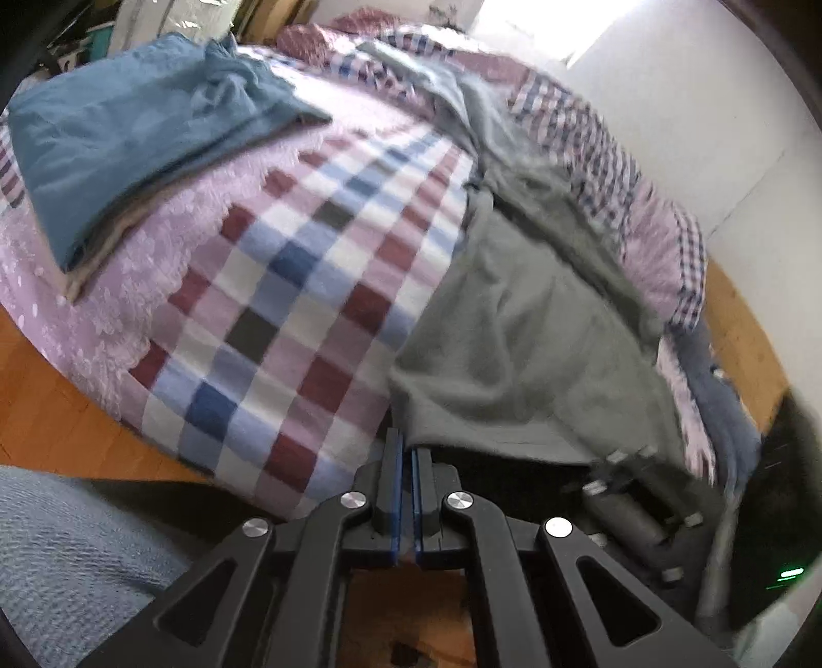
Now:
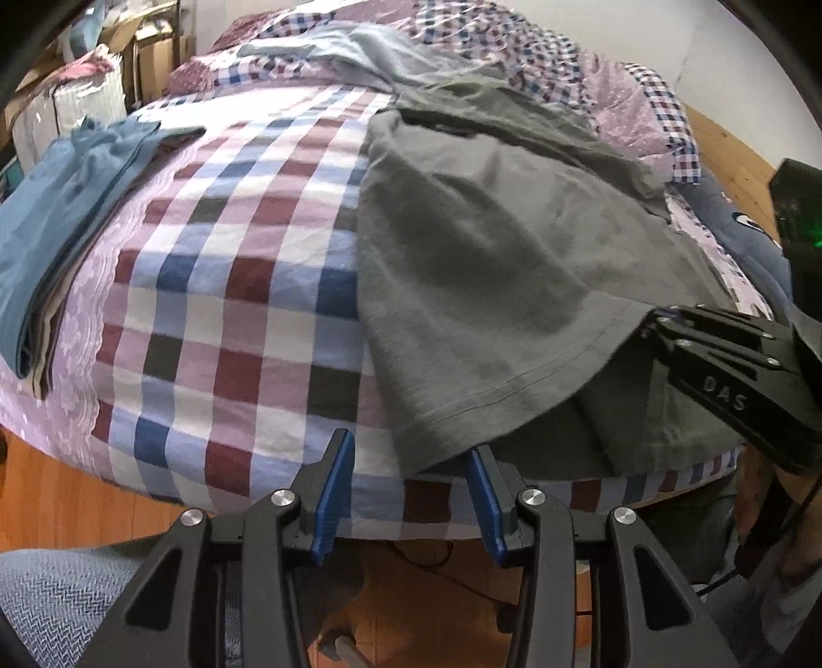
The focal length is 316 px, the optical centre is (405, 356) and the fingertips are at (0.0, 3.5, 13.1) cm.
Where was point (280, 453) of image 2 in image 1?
[340, 463]
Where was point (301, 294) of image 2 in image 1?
[404, 341]
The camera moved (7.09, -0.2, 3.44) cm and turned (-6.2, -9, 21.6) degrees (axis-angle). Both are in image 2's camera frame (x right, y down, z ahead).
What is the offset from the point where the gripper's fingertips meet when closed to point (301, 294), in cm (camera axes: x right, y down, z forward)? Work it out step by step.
Same point in image 1: (404, 341)
Lens distortion: small
With the camera's turn undone = (404, 341) rotated by (6.2, 9, -21.6) degrees = (441, 299)
Shift in x = 441 − 301 = 140 px
Pixels from centre = 441 − 405 = 36 px
Depth = (focal length × move right − pixels from centre × move ahead) ÷ shift = (316 × 7.09 − 36 × 3.44) ÷ 140 = (2240.44 − 123.84) ÷ 140 = 2116.6 ÷ 140 = 15.1 cm
Right of the camera ≈ -5.2 cm
Down from the camera ≈ -3.1 cm
From the fingertips = (right, down, depth) − fingertips = (-5.2, -3.1, 15.1) − (0.0, 3.5, 13.1) = (-5.2, -6.6, 2.0) cm
Would closing now pinch that exact spot? no
